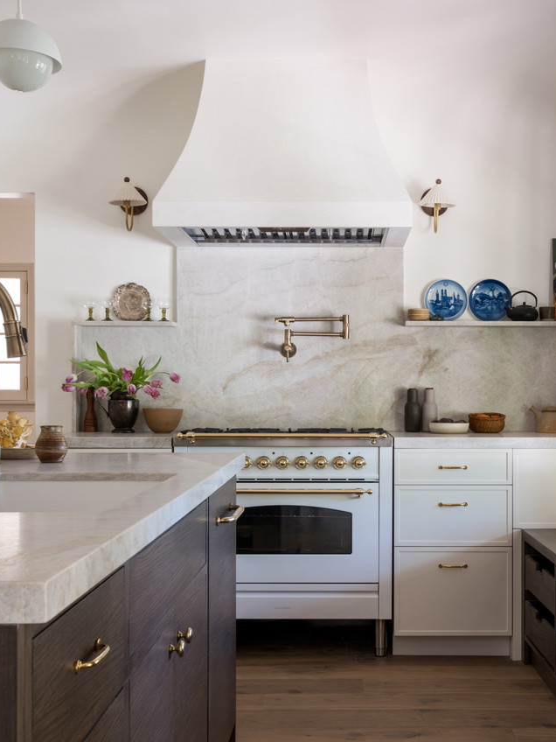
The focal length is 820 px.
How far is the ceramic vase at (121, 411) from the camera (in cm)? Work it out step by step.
Edge pixels: (121, 391), (121, 433)
True size ≈ 20.4 cm
Apparent size = 433 − 391 = 42 px
Distance from the camera = focal length × true size / apparent size = 820 × 20.4 / 42 = 398.3 cm
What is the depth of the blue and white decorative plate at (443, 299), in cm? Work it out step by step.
Edge pixels: (423, 299), (467, 299)
True size ≈ 21.9 cm
Apparent size = 467 − 423 = 44 px
Distance from the camera = focal length × true size / apparent size = 820 × 21.9 / 44 = 408.1 cm
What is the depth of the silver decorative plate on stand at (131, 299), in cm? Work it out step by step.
Edge pixels: (110, 301), (151, 301)
True size ≈ 20.5 cm
Apparent size = 151 − 110 = 41 px
Distance from the camera = focal length × true size / apparent size = 820 × 20.5 / 41 = 410.0 cm
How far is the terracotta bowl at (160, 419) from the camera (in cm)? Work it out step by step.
Edge pixels: (142, 412), (183, 412)
True size ≈ 19.8 cm
Apparent size = 183 − 142 = 41 px
Distance from the camera = focal length × true size / apparent size = 820 × 19.8 / 41 = 396.0 cm
